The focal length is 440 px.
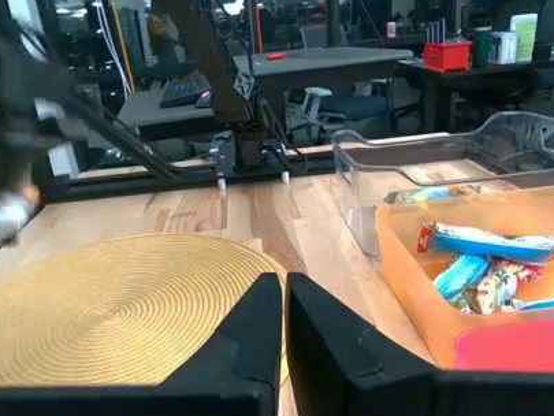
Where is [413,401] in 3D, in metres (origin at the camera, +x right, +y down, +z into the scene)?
(0.013, 0.018, 0.042)

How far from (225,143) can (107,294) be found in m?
0.481

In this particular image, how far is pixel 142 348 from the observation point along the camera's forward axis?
0.369 m

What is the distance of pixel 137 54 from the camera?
3613 millimetres

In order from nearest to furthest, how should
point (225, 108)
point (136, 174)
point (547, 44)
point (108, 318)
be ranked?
1. point (108, 318)
2. point (225, 108)
3. point (136, 174)
4. point (547, 44)

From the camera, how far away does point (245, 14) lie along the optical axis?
1511 mm

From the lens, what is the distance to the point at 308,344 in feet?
0.252

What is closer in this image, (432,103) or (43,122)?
(43,122)

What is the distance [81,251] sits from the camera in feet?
1.839

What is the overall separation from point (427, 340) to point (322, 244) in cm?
20.1

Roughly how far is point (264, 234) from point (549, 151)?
0.352m

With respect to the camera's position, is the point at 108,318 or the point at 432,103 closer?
the point at 108,318

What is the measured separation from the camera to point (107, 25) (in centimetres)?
346.8

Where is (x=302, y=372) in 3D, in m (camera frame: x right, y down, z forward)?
(0.005, 0.030, 0.081)

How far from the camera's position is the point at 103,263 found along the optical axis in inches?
20.55

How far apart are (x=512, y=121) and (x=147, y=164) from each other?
1.843 ft

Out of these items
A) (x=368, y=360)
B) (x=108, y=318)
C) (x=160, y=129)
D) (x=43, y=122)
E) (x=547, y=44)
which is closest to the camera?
(x=368, y=360)

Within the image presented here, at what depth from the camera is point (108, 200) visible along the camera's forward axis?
74.0cm

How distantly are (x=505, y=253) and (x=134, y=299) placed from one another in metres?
0.357

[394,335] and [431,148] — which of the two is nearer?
[394,335]

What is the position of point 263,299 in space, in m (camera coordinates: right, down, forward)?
(-0.003, 0.018, 0.087)

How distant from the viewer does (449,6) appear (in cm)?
354.9

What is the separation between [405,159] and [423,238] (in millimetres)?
372
